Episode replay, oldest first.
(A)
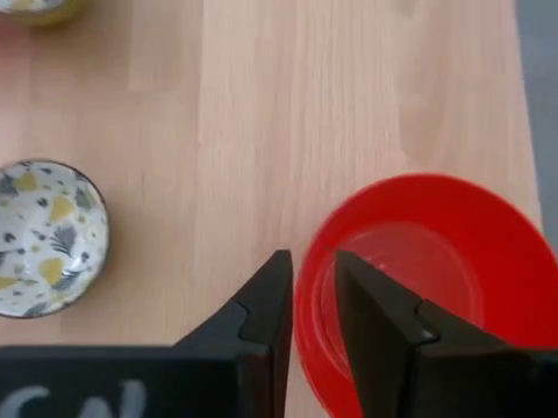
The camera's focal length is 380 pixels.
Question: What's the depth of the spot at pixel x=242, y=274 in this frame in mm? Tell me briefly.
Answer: I'd say 207 mm.

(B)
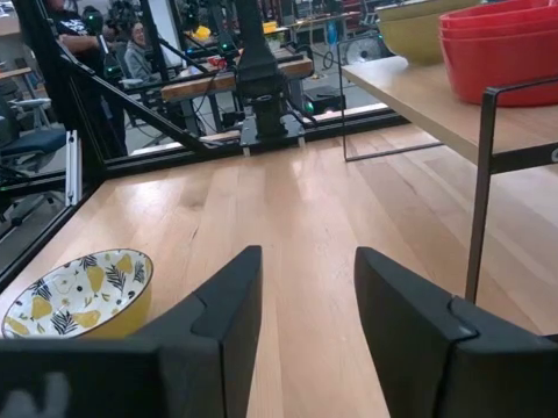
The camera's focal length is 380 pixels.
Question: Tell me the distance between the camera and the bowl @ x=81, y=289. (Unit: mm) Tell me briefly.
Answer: It's about 363 mm away.

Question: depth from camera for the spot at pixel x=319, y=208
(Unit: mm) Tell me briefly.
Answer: 497 mm or so.

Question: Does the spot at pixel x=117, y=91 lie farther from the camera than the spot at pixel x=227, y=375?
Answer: Yes

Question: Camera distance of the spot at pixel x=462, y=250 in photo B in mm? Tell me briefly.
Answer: 370 mm, roughly.

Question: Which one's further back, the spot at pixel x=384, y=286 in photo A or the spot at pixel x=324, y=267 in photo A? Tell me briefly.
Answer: The spot at pixel x=324, y=267 in photo A is further.

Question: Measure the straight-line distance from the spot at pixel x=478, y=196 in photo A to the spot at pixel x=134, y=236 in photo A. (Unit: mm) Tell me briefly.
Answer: Around 290 mm, point to point.

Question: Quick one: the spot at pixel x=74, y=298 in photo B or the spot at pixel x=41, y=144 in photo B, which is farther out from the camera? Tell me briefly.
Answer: The spot at pixel x=41, y=144 in photo B.

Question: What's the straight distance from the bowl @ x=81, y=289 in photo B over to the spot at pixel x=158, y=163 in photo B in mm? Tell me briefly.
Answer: ~457 mm

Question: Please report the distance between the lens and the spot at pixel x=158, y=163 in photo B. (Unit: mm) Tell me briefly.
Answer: Roughly 781 mm.

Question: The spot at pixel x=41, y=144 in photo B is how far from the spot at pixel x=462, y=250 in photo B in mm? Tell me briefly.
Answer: About 4450 mm.

